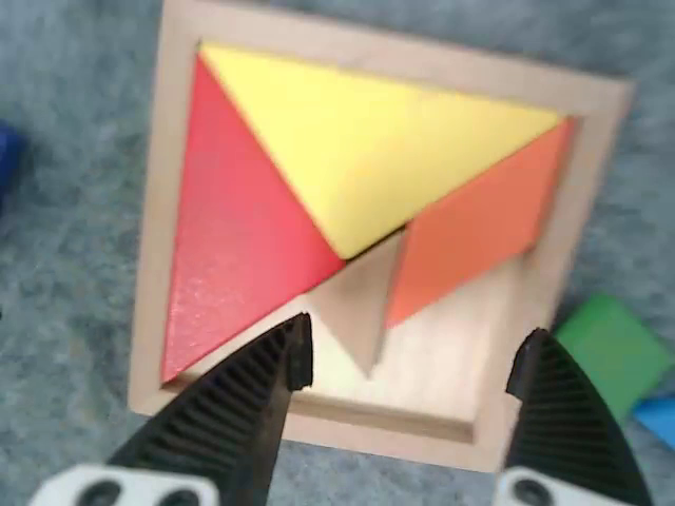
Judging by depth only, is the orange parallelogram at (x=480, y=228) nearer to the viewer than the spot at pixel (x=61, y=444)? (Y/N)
Y
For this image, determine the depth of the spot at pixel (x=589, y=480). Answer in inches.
3.2 inches
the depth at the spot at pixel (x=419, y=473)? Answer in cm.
16.5 centimetres
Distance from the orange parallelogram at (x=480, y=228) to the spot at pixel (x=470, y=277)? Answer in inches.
0.6 inches
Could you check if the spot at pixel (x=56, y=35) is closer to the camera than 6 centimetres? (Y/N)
N
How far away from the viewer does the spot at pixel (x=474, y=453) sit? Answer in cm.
15.4 centimetres
